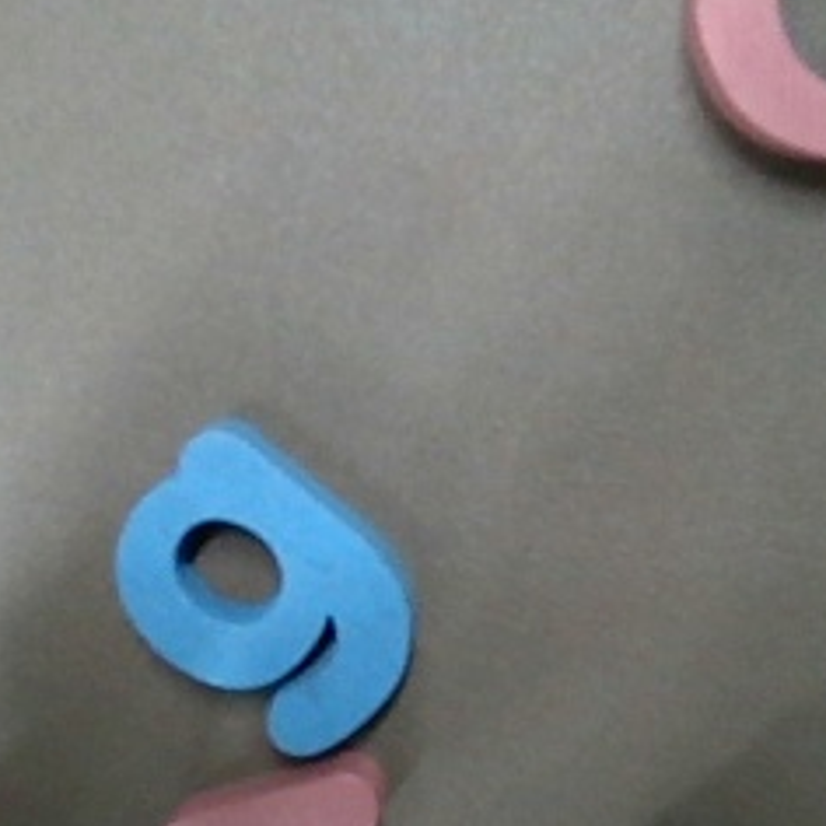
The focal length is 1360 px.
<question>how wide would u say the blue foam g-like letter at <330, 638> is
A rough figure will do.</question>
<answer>33 millimetres</answer>
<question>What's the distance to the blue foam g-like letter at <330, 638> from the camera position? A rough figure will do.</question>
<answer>144 millimetres</answer>
